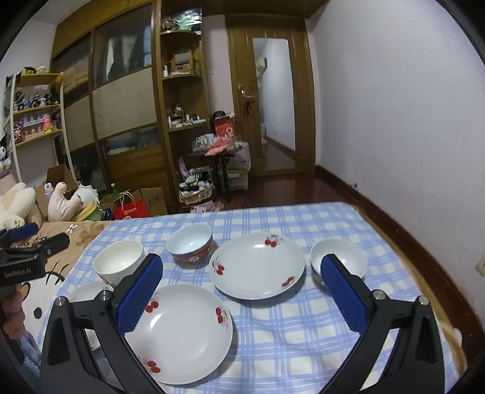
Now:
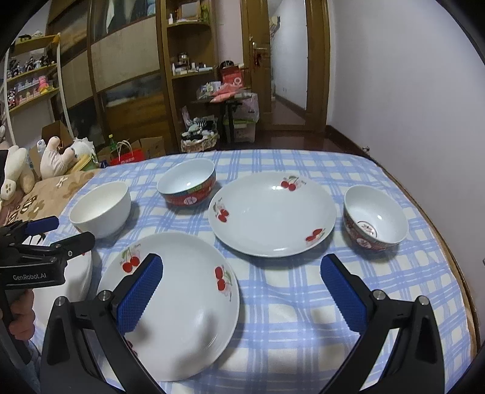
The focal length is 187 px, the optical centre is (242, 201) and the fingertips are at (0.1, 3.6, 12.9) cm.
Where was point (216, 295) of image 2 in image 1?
[216, 326]
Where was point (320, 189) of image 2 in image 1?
[294, 244]
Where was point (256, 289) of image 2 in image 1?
[245, 321]
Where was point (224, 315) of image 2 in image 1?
[222, 339]
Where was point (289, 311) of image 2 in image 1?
[269, 335]
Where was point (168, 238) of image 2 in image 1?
[180, 288]
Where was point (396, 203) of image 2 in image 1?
[359, 248]
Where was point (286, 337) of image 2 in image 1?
[266, 352]
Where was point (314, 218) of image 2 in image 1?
[288, 268]
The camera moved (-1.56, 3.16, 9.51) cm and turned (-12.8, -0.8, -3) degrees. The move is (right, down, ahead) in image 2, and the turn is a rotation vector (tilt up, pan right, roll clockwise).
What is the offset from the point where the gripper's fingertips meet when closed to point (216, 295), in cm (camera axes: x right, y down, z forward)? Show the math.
Match in image 1: (216, 326)
Lens distortion: too large to triangulate
Depth ≈ 18.6 cm
Right of the camera ≈ -2.8 cm
Down from the camera ≈ 10.4 cm
From the fingertips = (right, down, depth) - fingertips = (-2.8, 10.4, 18.6) - (0.1, 3.6, 12.9) = (-2.9, 6.8, 5.7) cm
If I closed now, would that point be between the fingertips? no
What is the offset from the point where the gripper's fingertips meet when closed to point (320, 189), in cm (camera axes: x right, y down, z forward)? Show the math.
Match in image 1: (294, 244)
Lens distortion: too large to triangulate
Depth ≈ 28.4 cm
Right of the camera ≈ 12.8 cm
Down from the camera ≈ -1.9 cm
From the fingertips = (right, down, depth) - fingertips = (12.8, -1.9, 28.4) - (0.1, 3.6, 12.9) = (12.7, -5.5, 15.5) cm
If I closed now, would that point be between the fingertips? no
